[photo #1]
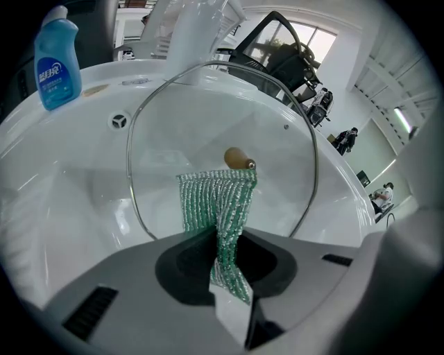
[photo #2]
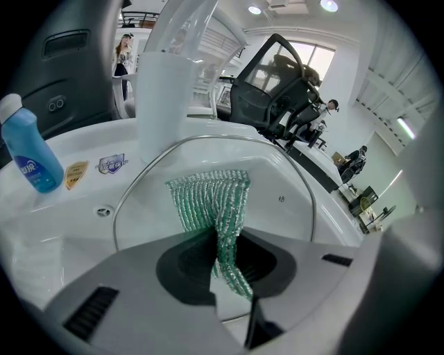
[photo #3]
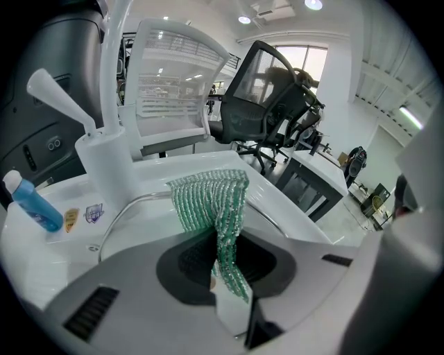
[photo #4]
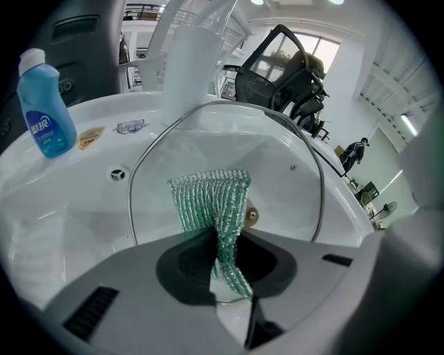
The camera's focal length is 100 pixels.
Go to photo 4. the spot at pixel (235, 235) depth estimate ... 8 cm
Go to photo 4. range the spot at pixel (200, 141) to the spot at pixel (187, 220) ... 10 cm
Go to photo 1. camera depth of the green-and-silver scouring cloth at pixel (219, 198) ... 9 cm
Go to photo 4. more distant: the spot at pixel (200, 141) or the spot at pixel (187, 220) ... The spot at pixel (200, 141)
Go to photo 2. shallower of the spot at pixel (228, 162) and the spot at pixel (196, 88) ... The spot at pixel (228, 162)
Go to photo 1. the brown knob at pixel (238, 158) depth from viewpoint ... 16 cm
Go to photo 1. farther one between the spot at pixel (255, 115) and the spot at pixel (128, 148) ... The spot at pixel (255, 115)
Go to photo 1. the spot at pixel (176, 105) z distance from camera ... 12 cm
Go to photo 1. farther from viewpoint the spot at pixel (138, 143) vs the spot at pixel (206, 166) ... The spot at pixel (206, 166)
